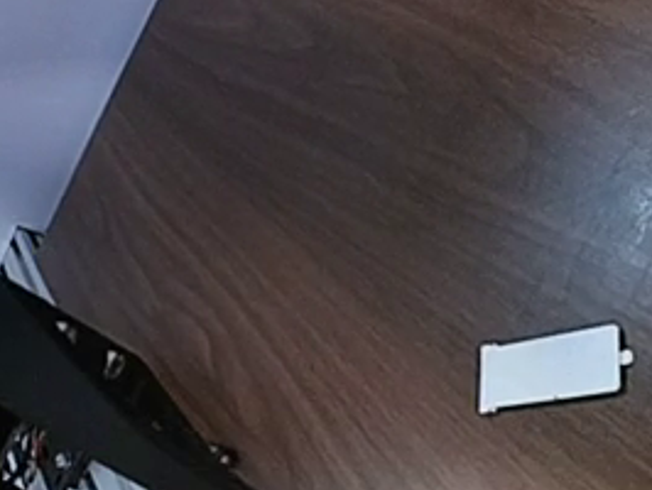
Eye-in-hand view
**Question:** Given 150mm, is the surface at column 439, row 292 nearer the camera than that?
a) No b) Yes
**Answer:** a

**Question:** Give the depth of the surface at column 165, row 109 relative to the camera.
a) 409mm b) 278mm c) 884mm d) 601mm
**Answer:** d

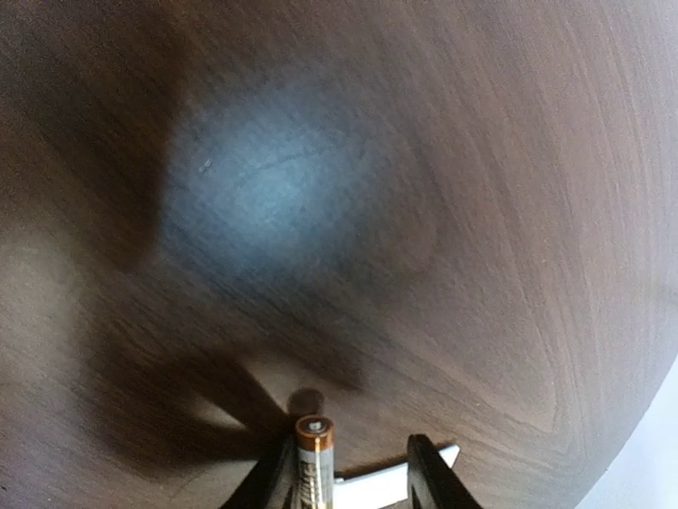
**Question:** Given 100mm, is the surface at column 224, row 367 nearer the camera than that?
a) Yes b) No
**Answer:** a

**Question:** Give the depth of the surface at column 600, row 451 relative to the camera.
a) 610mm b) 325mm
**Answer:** b

